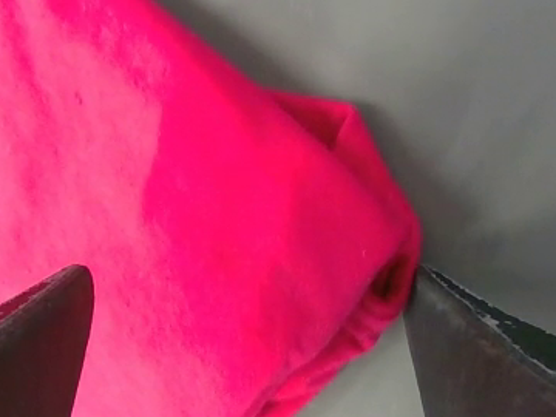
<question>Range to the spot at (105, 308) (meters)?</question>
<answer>0.188 metres.</answer>
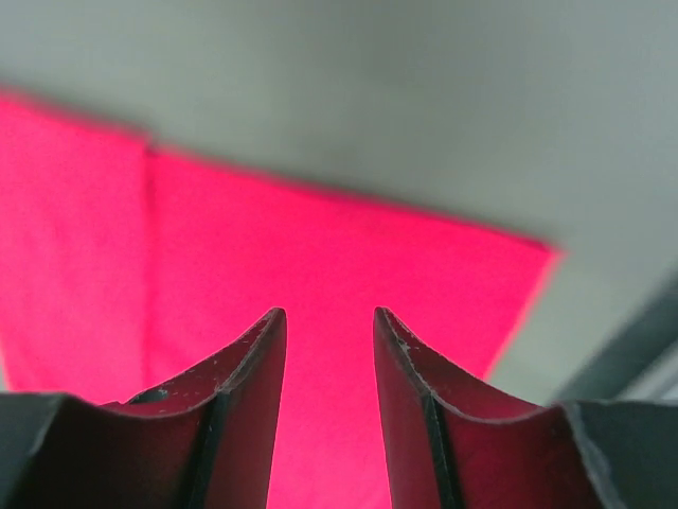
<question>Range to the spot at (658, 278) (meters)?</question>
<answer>0.164 metres.</answer>
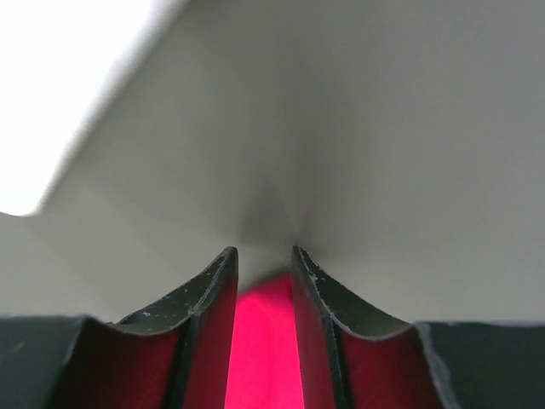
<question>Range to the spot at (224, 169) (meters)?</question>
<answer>0.142 metres.</answer>
